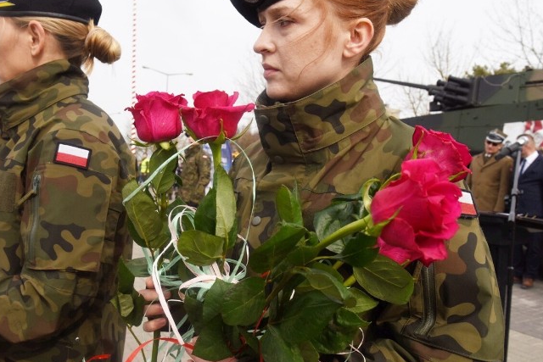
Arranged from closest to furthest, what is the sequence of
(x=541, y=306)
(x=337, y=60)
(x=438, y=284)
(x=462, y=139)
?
(x=438, y=284) → (x=337, y=60) → (x=541, y=306) → (x=462, y=139)

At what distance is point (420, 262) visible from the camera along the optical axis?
1.11m

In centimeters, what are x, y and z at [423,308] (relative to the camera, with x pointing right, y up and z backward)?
(32, -27, -113)

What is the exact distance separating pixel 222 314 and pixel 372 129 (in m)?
0.69

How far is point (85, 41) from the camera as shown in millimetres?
2075

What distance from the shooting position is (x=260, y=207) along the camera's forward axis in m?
1.43

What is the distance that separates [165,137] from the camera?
46.1 inches

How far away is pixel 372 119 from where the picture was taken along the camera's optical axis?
1387 mm

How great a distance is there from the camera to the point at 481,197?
8586 mm

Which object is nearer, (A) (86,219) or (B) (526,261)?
(A) (86,219)

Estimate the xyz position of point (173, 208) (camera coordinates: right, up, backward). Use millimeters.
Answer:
(-215, -60, -1154)

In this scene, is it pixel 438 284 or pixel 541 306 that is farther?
pixel 541 306

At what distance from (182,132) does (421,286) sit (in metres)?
0.62

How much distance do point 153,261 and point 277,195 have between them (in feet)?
1.10

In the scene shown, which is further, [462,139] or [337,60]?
[462,139]

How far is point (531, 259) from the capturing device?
7.81 meters

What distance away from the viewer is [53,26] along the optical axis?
6.55 feet

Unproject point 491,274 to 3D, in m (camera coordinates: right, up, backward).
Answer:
(0.47, -0.20, -1.15)

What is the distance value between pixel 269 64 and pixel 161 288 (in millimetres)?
608

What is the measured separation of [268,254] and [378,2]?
0.78m

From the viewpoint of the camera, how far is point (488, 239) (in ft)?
11.9

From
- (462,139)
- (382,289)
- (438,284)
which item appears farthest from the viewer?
(462,139)

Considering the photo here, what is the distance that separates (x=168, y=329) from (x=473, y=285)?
0.68m
